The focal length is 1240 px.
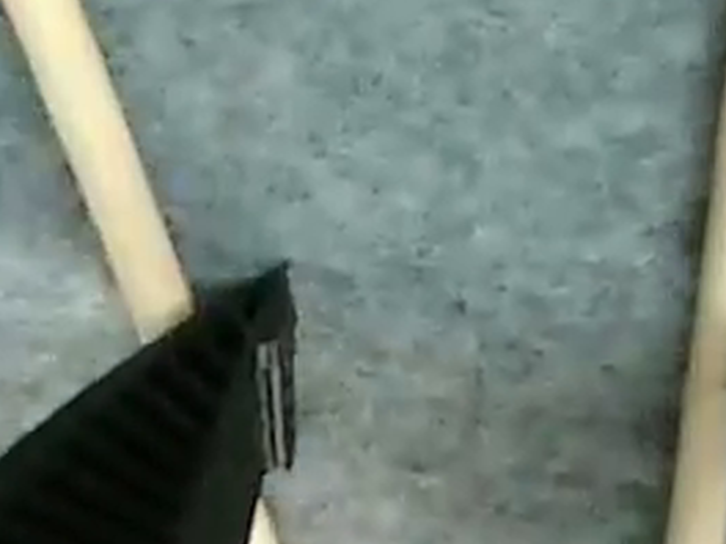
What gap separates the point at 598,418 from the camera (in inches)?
4.71

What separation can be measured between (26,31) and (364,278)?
0.036 meters

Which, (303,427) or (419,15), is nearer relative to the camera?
(419,15)

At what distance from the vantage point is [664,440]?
0.121 metres

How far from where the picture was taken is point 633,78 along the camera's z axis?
9.8 centimetres

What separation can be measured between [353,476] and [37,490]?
0.038 metres

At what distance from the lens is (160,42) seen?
9.7 cm

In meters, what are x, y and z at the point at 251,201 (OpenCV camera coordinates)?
(-0.010, -0.006, 0.106)

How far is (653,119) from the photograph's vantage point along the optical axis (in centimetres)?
10.0

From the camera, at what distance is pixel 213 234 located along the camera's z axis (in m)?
0.109

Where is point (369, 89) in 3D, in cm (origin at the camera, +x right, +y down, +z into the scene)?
(0.1, -1.5, 9.9)

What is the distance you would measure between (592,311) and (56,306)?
4.8 centimetres

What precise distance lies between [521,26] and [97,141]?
0.036 m

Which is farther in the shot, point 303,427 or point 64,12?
point 303,427

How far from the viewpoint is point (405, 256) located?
4.30 inches

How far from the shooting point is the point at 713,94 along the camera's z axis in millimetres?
98

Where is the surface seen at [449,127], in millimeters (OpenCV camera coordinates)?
(7, -12, 101)

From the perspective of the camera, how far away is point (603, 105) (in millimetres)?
99

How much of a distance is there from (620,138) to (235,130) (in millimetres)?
32

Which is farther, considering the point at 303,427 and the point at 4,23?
the point at 303,427
